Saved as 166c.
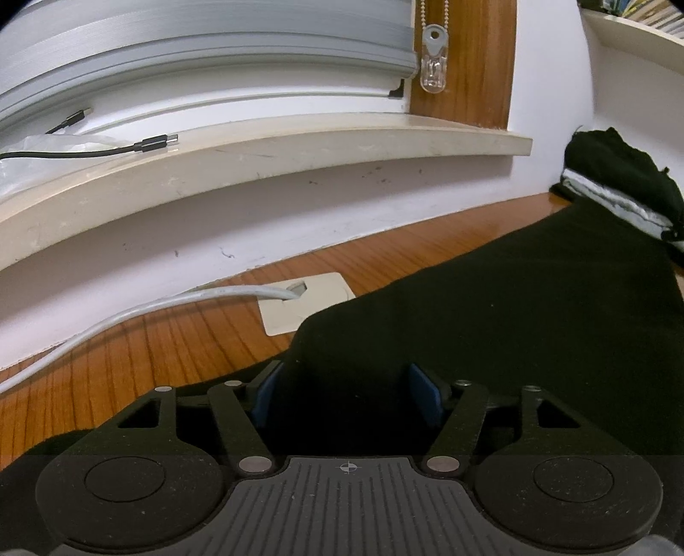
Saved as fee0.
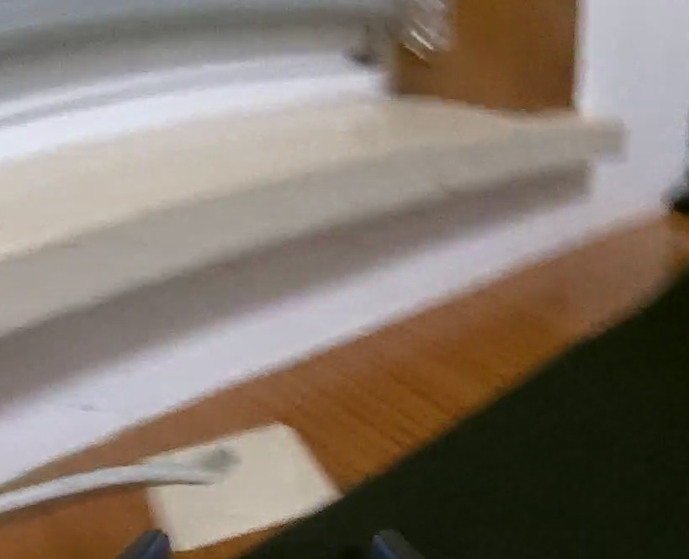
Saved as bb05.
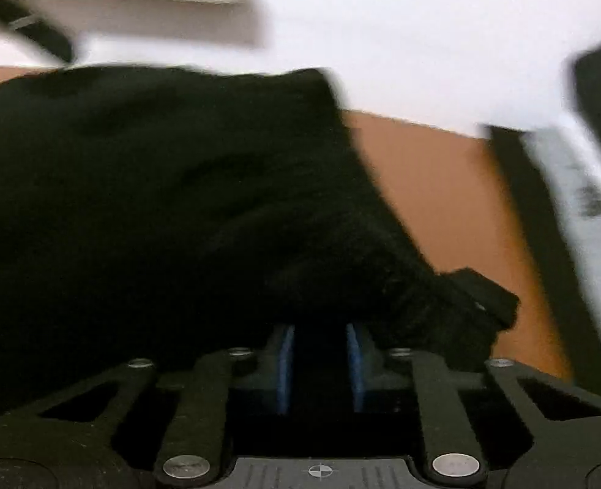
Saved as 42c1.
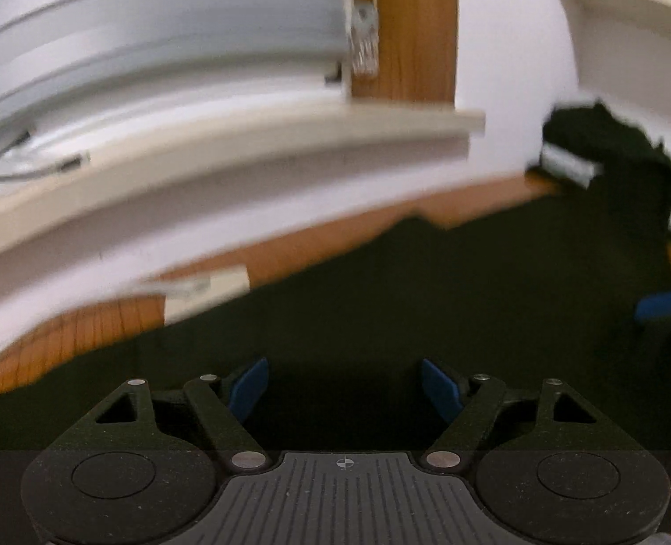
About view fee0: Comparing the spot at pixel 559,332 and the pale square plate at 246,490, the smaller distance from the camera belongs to the pale square plate at 246,490.
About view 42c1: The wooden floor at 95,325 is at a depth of 8.0 in.
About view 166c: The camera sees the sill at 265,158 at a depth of 6.9 in.
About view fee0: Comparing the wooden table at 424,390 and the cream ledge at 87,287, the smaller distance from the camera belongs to the cream ledge.
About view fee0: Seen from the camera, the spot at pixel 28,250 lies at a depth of 6.9 in.
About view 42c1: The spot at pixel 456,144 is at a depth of 15.9 in.
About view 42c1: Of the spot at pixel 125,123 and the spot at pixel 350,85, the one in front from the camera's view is the spot at pixel 125,123.
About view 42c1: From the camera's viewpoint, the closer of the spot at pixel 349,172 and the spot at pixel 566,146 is the spot at pixel 349,172.
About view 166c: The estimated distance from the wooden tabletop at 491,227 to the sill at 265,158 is 11.4 in.
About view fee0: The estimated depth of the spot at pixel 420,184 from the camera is 11.5 in.
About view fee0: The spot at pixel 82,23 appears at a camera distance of 10.7 in.
